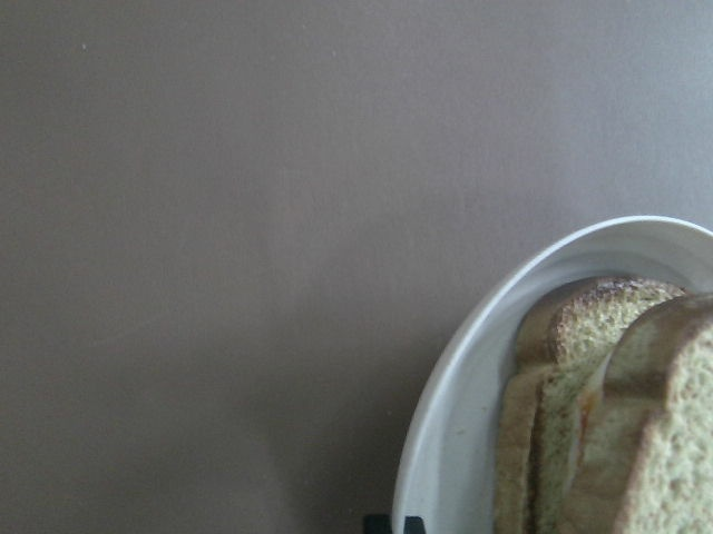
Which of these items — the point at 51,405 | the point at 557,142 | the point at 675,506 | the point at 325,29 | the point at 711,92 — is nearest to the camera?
the point at 675,506

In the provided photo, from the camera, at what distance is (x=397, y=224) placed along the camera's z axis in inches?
8.34

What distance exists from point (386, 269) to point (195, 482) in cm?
10.5

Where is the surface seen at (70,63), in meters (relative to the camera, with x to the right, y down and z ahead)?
(-0.102, -0.074, 0.184)

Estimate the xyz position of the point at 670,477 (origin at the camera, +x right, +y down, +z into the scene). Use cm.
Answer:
(7.9, 5.2, 12.9)

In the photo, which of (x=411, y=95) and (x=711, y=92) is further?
(x=711, y=92)

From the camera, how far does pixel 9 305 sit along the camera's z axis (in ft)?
0.564

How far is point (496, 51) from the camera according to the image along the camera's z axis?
233 mm

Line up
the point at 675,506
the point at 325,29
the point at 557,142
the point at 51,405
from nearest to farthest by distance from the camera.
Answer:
the point at 675,506 < the point at 51,405 < the point at 325,29 < the point at 557,142

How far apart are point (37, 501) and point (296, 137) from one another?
156 mm

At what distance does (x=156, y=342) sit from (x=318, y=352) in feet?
0.190

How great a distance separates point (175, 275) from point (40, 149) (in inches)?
2.46

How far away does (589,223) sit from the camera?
0.238m

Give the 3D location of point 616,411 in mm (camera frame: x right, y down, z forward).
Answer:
(70, 38, 139)

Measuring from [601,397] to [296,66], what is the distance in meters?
0.162

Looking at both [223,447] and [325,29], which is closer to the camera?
[223,447]

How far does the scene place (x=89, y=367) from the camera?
17.6 cm

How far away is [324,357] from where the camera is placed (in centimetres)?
19.8

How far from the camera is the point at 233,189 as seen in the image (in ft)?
0.641

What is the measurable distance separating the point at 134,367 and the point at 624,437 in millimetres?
154

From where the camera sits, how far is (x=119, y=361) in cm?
17.9

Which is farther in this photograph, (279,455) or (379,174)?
(379,174)

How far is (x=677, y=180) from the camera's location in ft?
0.835
